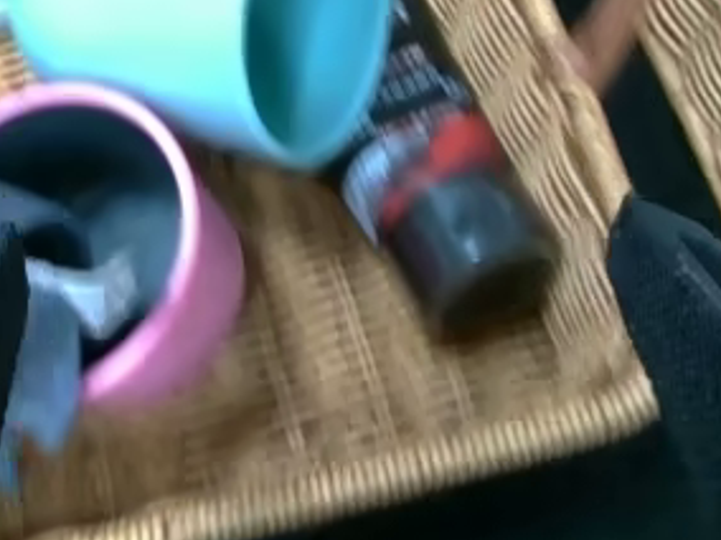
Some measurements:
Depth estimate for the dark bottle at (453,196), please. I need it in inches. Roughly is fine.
9 in
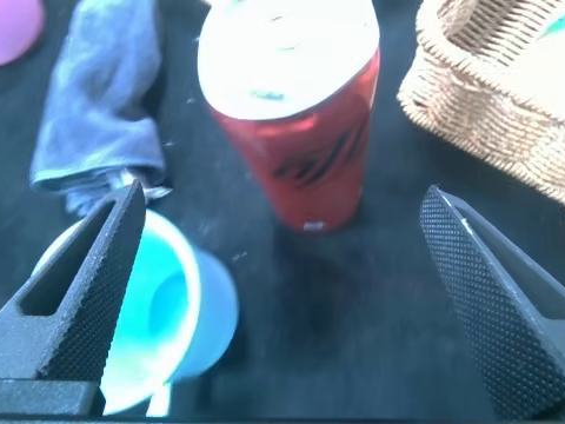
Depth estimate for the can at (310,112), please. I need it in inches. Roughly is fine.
4 in
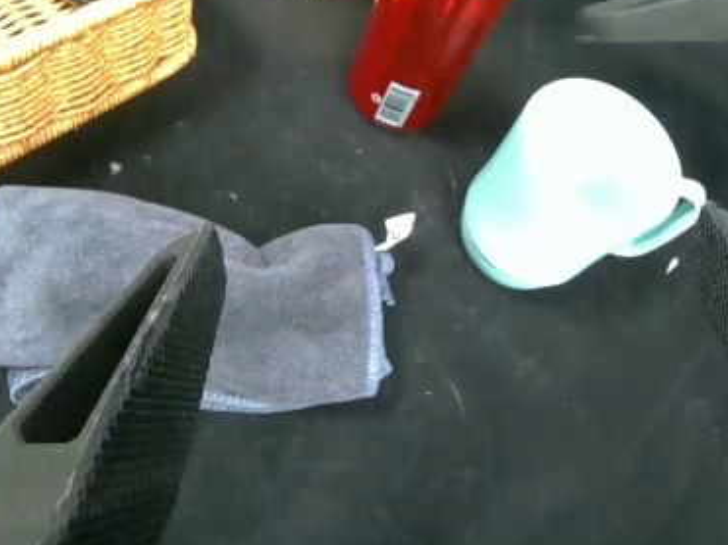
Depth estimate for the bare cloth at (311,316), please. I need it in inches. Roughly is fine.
10 in
